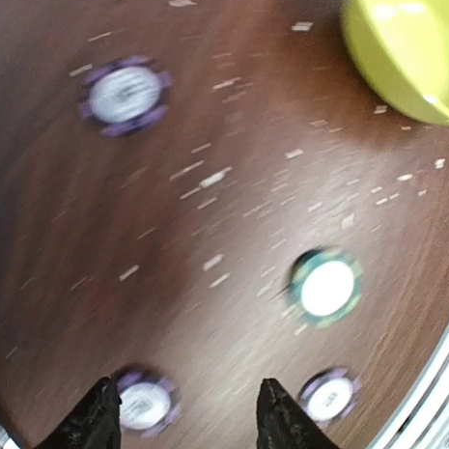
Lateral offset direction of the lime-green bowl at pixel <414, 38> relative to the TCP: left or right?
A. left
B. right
B

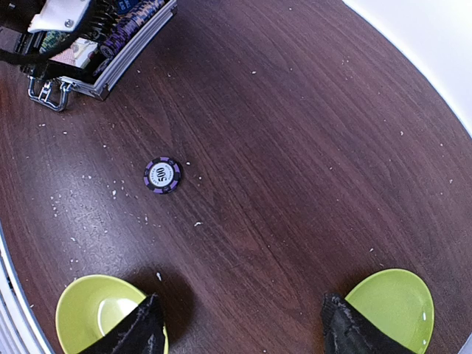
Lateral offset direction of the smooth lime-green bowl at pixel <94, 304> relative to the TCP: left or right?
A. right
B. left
B

